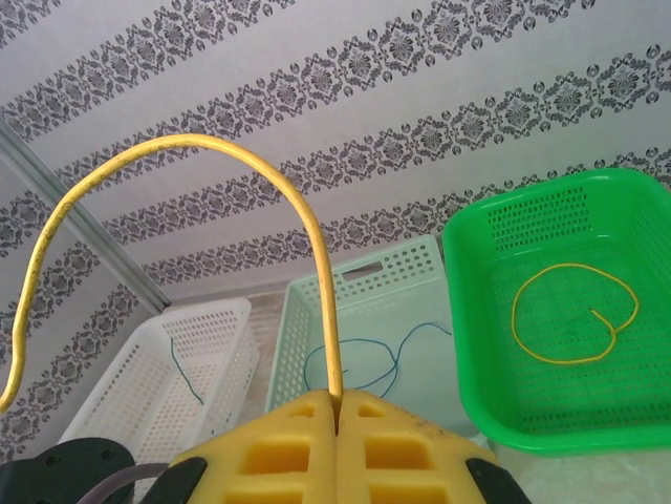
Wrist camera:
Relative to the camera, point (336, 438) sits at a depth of 2.8 inches.
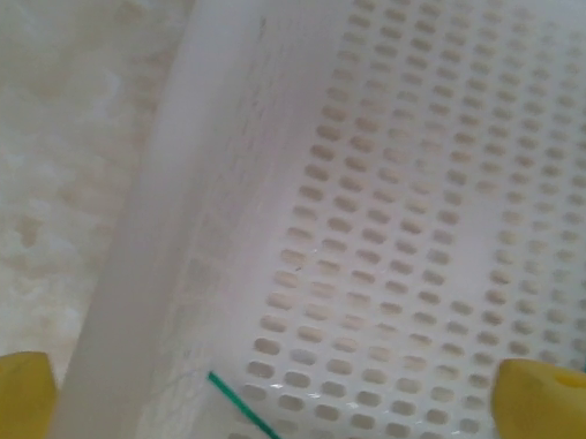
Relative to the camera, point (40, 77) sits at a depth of 8.1 inches.
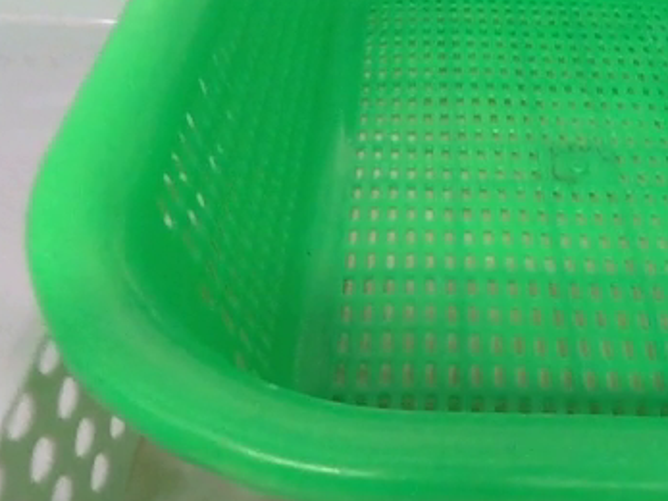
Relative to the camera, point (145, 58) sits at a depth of 6.5 inches.
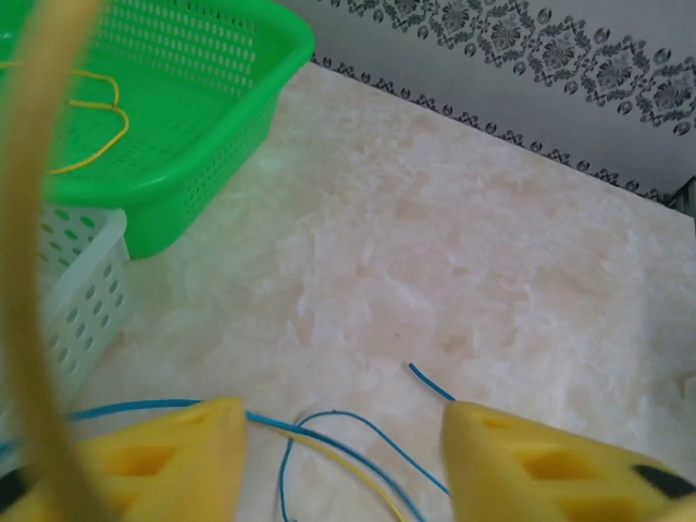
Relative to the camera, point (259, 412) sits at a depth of 9.7 inches.
